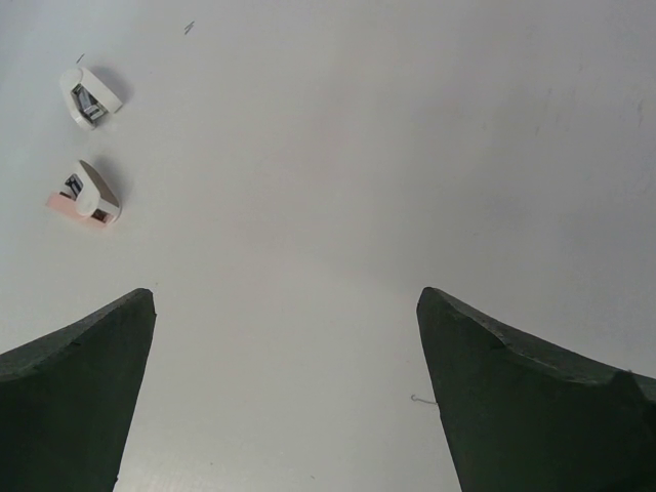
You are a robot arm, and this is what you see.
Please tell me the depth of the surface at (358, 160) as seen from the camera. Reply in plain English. The distance from the camera to the surface at (358, 160) is 34.1 centimetres.
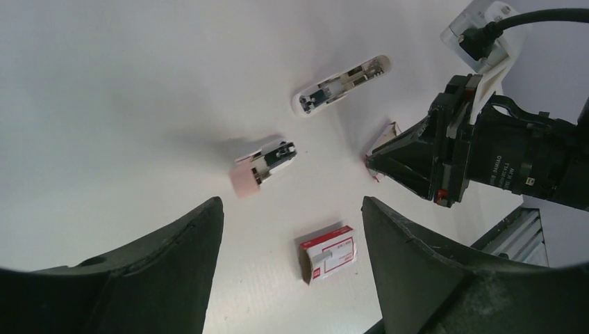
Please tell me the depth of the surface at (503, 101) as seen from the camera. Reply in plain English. The distance from the camera to the surface at (503, 101) is 24.2 centimetres.
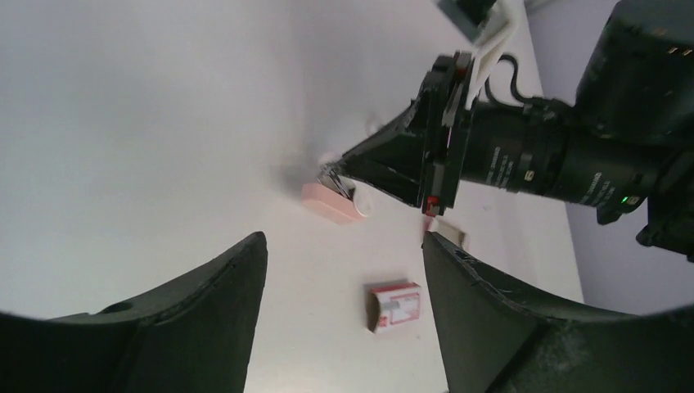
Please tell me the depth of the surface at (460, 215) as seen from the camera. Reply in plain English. The distance from the camera to the surface at (460, 215) is 47.6 centimetres.
